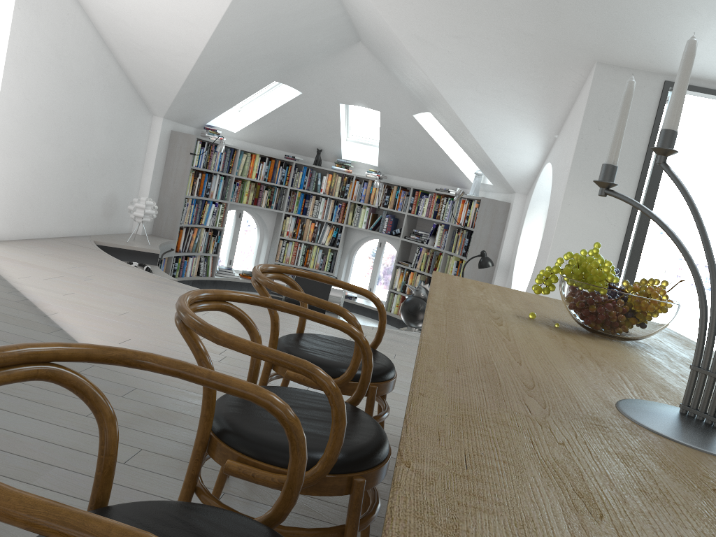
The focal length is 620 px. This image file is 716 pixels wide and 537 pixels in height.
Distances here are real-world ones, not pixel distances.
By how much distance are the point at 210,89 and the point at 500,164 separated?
3420 mm

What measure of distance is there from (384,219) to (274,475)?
26.3 feet

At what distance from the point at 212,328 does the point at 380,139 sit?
7.79 metres

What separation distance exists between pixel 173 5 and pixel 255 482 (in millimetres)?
5101

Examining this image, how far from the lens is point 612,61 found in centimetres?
471

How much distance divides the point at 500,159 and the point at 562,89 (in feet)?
4.57

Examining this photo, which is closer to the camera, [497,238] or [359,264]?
[497,238]

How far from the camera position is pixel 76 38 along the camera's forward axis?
5.85m

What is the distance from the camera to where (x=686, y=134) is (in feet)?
62.6

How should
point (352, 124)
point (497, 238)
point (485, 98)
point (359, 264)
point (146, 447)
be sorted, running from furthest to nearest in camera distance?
1. point (359, 264)
2. point (352, 124)
3. point (497, 238)
4. point (485, 98)
5. point (146, 447)

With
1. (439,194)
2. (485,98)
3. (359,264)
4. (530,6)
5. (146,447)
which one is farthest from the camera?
(359,264)

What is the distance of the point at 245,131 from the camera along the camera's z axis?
8878mm

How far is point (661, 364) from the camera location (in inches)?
64.7

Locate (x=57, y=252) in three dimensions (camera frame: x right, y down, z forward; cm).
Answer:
(-267, 2, 552)

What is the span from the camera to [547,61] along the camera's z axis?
4900 millimetres

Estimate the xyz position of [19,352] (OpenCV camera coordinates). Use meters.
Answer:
(-0.51, 0.16, 0.94)

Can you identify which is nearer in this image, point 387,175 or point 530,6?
point 530,6

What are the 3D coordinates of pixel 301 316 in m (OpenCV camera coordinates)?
(-0.16, 0.19, 1.81)

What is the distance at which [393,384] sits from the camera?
2.22 meters

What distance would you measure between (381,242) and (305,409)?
815cm

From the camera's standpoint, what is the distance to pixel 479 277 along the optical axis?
24.5ft

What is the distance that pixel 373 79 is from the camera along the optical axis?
789 centimetres

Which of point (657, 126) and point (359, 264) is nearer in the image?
point (657, 126)
